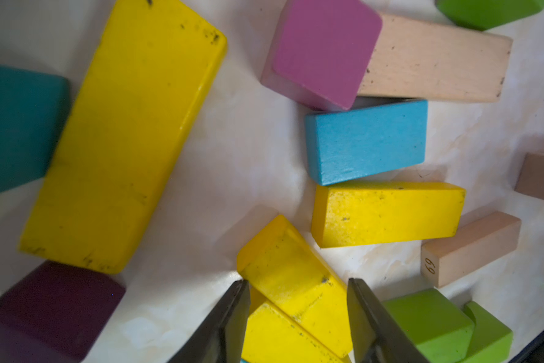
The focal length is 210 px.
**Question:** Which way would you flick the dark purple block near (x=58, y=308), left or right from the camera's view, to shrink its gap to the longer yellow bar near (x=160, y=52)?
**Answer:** Right.

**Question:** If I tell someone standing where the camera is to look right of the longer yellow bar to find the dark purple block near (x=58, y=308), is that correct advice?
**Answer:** No.

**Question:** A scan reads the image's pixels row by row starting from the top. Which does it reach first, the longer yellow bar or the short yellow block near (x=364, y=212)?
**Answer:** The longer yellow bar.

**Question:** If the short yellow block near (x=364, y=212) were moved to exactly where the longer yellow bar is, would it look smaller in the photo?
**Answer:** No.

